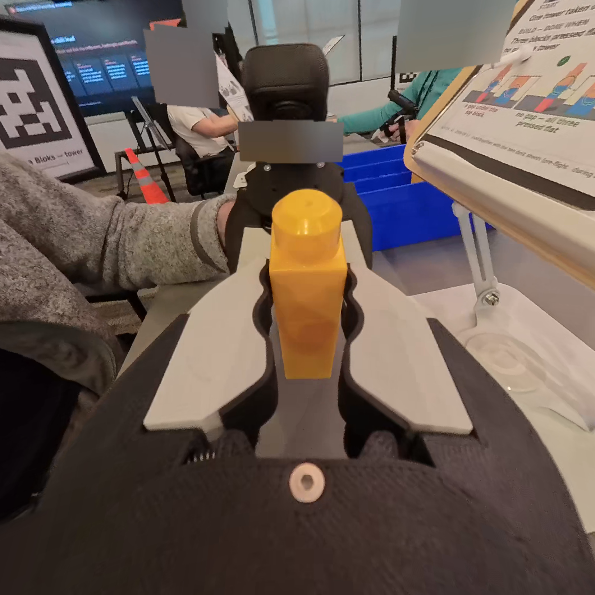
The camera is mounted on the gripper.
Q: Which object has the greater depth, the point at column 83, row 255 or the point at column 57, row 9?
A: The point at column 57, row 9
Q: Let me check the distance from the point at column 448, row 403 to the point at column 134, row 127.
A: Roughly 4.271 meters
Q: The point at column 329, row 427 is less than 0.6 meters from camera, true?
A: Yes
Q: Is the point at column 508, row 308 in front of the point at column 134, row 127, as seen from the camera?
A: Yes
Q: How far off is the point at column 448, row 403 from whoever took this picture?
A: Roughly 0.068 meters
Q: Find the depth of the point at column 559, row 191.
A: Roughly 0.139 meters
